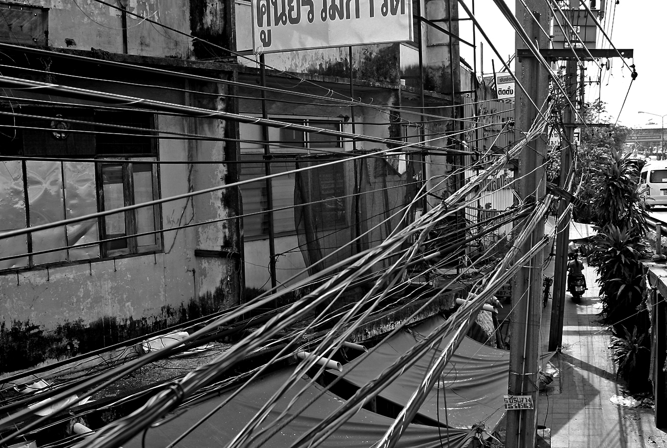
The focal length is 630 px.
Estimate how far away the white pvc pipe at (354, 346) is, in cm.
785.5
